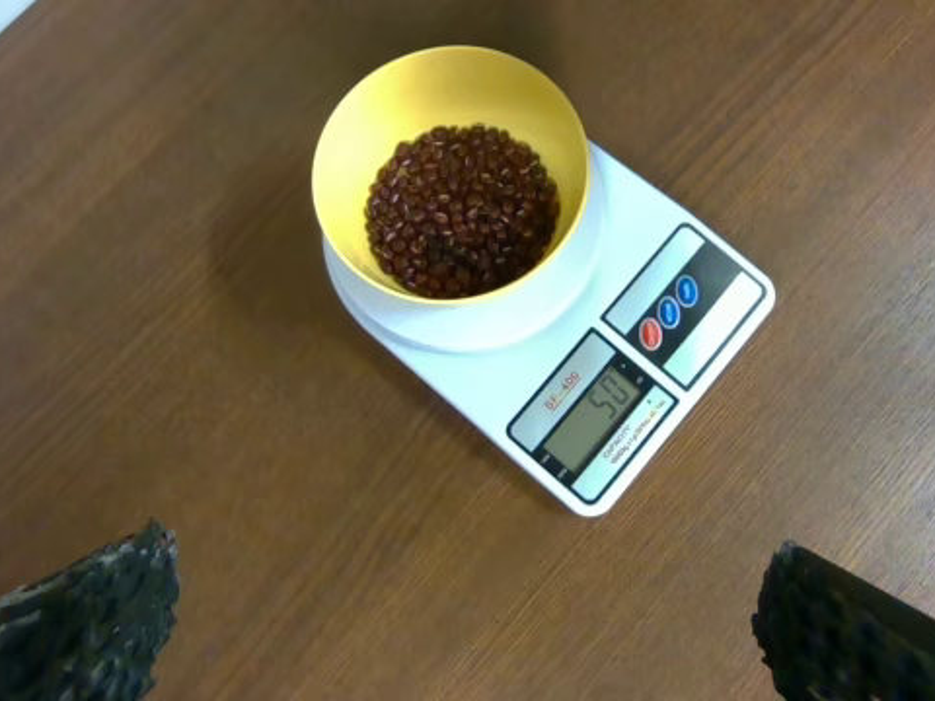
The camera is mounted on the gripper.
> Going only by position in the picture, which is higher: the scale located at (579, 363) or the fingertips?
The scale located at (579, 363).
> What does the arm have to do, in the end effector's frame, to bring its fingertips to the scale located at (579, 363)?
Right: 0.050 metres, down: 0.069 metres, forward: 0.206 metres.
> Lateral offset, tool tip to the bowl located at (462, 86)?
Left: 0.007 metres.
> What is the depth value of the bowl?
0.297 metres.
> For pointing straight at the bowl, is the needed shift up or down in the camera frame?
Up.
